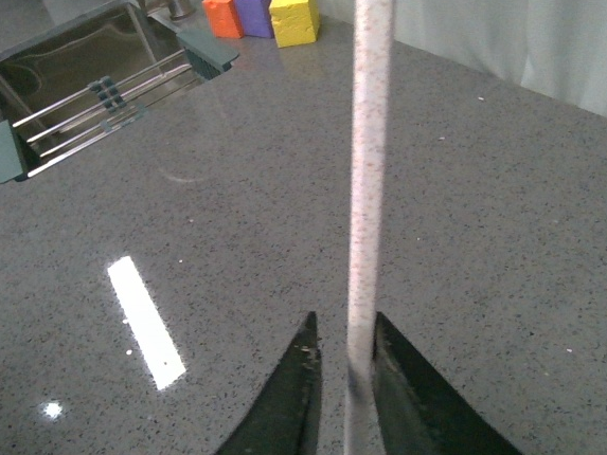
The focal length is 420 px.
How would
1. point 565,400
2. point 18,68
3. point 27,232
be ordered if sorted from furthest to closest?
point 18,68 > point 27,232 > point 565,400

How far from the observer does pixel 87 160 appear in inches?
21.70

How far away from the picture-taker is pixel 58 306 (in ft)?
1.268

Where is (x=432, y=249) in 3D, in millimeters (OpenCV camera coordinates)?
(107, 18, 350)

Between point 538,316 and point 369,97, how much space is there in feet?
0.931

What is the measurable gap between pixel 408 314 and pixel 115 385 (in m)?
0.230

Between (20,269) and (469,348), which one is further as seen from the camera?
(20,269)

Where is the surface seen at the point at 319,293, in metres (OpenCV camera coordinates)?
(0.013, 0.053, 0.341)

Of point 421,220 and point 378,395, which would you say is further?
point 421,220

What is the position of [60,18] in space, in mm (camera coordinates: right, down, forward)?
(-555, -480, 954)

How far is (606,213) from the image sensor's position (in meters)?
0.339

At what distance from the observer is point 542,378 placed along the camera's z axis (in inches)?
10.48

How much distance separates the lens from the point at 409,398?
71 mm

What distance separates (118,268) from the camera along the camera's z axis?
40.5 centimetres

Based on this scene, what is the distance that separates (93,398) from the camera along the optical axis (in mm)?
318

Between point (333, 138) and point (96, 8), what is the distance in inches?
29.44

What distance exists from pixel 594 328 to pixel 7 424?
430 millimetres

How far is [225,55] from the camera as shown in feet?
2.116

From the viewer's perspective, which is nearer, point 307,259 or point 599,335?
point 599,335

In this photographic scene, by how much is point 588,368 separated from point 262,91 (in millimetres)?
478

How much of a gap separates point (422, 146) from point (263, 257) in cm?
20.5

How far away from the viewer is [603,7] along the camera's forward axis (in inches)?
14.77

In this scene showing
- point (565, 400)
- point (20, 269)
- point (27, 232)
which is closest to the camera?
point (565, 400)
